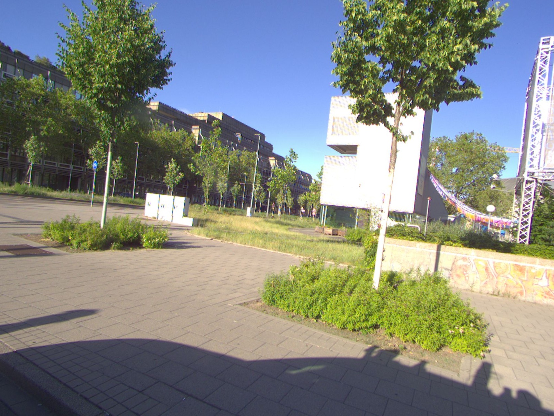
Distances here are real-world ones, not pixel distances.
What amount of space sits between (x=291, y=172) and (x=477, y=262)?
30.2 meters

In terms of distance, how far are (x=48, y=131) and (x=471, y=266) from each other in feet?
197

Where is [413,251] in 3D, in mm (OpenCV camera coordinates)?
(3438, 1066, 8463)

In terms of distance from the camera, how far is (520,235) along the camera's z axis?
41.9 ft

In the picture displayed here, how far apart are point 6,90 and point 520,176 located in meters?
59.9

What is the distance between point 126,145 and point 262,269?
77455 mm

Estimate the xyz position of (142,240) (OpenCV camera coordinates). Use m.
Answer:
(-3.39, 0.79, 8.71)

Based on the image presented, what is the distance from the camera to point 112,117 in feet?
29.3

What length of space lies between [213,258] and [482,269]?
246 inches

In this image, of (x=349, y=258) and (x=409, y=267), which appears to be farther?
(x=349, y=258)

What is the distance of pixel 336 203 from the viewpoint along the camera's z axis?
34919mm

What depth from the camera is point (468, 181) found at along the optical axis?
64010 millimetres

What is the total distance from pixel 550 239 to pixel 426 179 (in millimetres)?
23546

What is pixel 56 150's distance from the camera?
5175 cm

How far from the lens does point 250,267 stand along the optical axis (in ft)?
25.1

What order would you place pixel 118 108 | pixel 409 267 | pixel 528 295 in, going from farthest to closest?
pixel 118 108 → pixel 409 267 → pixel 528 295

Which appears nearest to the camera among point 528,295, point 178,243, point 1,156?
point 528,295

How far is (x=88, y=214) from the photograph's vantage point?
18.6m

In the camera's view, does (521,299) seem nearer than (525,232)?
Yes

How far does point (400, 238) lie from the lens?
8.82 metres

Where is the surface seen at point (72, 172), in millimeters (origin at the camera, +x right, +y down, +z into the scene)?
(-39093, -6532, 66950)

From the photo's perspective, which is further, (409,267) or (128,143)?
(128,143)

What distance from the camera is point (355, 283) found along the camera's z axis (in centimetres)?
592
